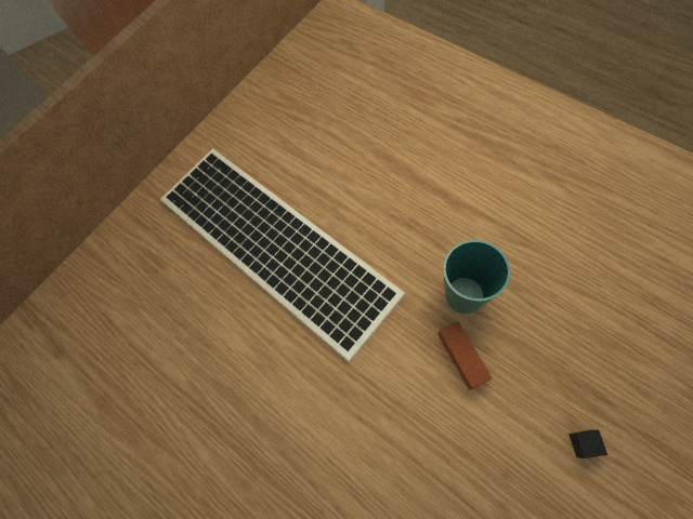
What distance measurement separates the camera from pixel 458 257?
0.60 metres

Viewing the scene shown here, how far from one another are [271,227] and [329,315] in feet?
0.58

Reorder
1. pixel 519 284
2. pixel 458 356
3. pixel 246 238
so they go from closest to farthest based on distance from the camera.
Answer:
pixel 458 356 < pixel 519 284 < pixel 246 238

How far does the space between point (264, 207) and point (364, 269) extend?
0.20 m

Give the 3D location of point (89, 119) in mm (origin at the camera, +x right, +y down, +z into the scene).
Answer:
(-381, -208, 656)

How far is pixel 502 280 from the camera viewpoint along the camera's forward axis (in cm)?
56.2

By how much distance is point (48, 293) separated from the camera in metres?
0.74

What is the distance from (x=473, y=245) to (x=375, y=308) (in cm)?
17.0

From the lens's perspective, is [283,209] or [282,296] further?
[283,209]

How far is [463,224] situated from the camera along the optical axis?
0.70 metres

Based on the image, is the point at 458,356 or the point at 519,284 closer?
the point at 458,356

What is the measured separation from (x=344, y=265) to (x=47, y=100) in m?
0.47

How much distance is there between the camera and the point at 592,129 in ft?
2.40

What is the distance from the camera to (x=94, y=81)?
632 mm

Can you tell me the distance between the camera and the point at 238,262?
0.71 metres

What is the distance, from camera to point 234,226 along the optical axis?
0.73 metres

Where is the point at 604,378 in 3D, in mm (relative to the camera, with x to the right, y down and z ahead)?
(347, 161, 595)
